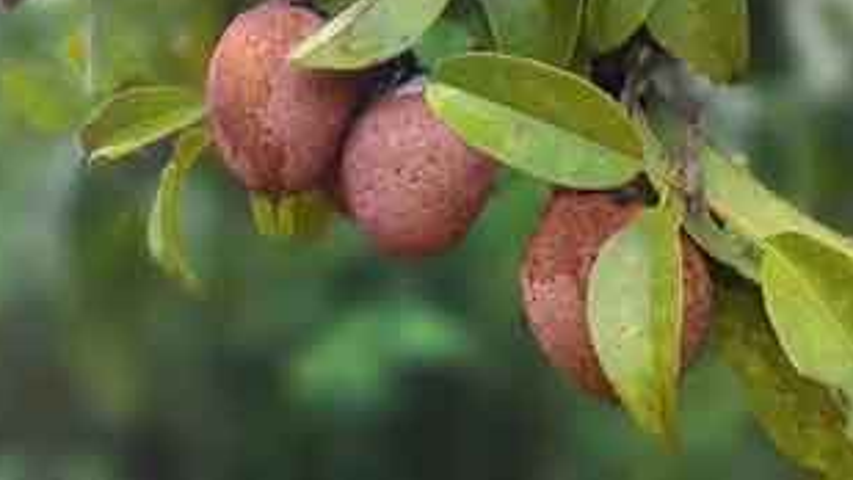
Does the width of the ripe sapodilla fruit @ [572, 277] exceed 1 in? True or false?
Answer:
True
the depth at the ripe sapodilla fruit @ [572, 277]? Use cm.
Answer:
Approximately 96.9 cm.
